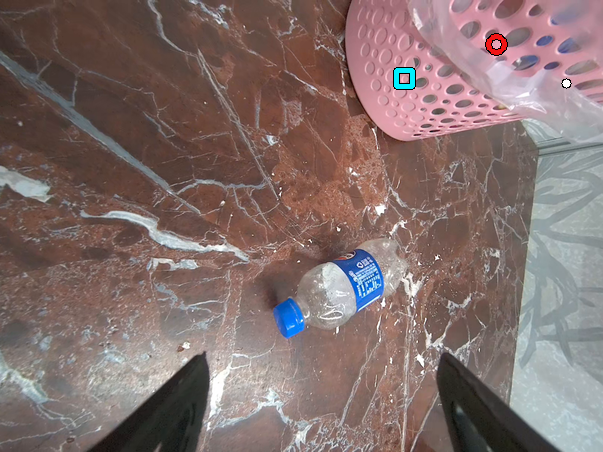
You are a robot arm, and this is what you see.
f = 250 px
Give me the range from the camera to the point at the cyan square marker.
Roughly 9.9 inches

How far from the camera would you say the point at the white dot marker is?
Roughly 6.2 inches

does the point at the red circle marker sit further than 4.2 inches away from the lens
Yes

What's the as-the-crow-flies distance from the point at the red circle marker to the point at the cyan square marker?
Roughly 3.5 inches

